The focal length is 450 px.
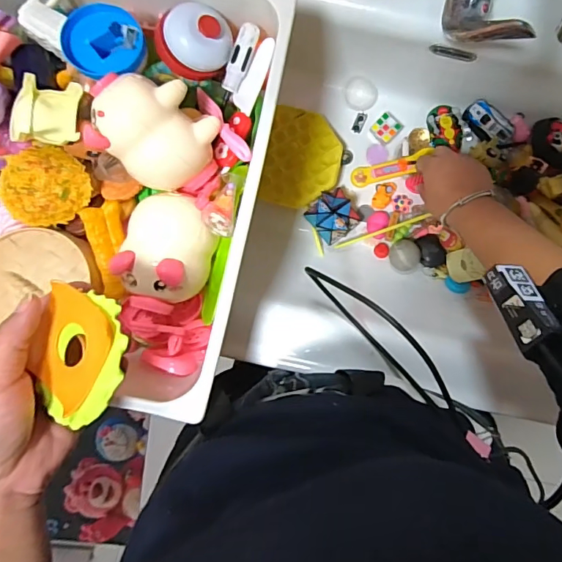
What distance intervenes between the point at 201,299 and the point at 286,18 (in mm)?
262

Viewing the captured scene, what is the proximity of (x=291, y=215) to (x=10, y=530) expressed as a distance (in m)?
0.38

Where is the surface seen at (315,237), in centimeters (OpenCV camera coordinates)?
(4.9, -5.9, 58.4)

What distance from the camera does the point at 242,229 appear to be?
0.37m

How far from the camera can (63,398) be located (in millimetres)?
318

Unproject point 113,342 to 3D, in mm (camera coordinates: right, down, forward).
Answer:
(-94, 33, 297)

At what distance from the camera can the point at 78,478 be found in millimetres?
1452

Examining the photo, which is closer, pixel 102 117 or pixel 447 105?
pixel 102 117

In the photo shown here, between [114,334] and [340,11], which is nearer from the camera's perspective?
[114,334]

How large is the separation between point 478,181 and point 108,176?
365mm

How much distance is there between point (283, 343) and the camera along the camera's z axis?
0.49m

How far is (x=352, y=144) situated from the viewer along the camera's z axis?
592mm

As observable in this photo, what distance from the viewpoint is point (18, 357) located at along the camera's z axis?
310mm

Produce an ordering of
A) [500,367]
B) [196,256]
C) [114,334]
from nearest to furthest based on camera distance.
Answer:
[114,334], [196,256], [500,367]

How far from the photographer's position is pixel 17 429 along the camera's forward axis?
306mm

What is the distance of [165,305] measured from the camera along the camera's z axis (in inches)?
16.64

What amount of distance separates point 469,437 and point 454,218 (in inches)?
8.32

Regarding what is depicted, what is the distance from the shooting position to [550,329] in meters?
0.29

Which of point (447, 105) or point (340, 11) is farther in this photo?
point (447, 105)

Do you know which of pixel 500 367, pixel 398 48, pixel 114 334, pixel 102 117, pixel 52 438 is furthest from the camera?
pixel 398 48

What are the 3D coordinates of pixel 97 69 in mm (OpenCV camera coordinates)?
(-148, -179, 392)

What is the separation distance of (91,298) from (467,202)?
0.34m

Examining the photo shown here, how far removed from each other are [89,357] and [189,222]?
13.4cm
